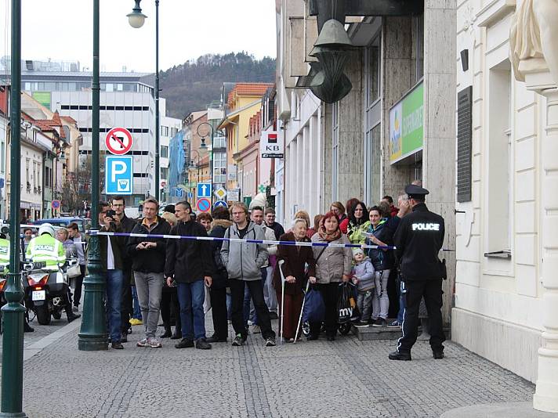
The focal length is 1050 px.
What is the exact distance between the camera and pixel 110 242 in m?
14.3

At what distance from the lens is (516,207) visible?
1142 cm

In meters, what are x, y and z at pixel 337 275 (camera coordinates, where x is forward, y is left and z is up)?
(14.58, -0.81, -0.93)

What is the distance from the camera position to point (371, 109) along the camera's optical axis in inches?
971

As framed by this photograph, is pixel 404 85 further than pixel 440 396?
Yes

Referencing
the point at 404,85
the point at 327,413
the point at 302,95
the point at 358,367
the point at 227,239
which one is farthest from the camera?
the point at 302,95

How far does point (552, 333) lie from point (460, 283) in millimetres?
5850

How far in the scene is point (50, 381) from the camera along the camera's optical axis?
10.9m

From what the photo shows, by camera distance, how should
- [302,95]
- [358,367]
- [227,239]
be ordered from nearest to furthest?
[358,367] → [227,239] → [302,95]

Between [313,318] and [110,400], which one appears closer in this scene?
[110,400]

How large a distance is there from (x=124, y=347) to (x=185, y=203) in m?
2.12

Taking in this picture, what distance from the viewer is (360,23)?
21.4 m

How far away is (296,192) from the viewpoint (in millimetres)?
40464

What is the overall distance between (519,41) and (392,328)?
7052mm

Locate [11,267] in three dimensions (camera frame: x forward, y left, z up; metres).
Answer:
(8.23, 2.09, -0.46)

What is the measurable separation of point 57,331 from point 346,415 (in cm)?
931

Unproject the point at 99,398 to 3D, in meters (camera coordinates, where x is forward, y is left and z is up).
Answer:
(9.73, 1.66, -1.75)

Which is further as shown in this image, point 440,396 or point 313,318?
point 313,318

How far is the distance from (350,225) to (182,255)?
3.12 m

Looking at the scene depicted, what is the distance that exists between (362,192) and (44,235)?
987 centimetres

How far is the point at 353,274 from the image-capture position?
14.8 meters

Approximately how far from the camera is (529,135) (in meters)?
11.0

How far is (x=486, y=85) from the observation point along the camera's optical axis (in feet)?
41.9
